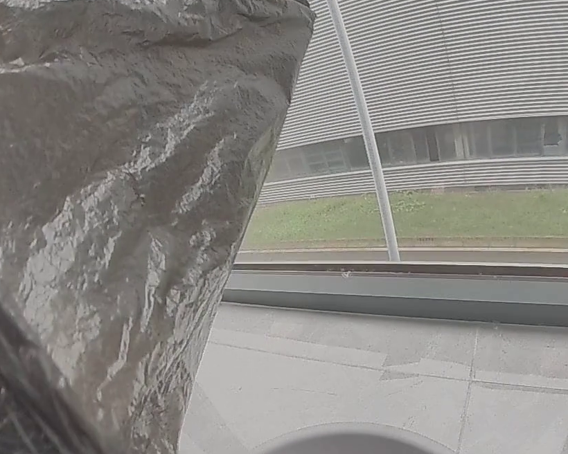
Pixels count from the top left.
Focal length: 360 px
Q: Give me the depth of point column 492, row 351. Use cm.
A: 48.8
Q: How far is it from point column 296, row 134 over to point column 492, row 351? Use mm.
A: 501
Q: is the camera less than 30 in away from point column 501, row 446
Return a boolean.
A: True
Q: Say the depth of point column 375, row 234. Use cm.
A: 70.5
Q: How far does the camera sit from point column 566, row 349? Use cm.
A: 43.8
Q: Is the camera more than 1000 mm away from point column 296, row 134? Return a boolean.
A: False
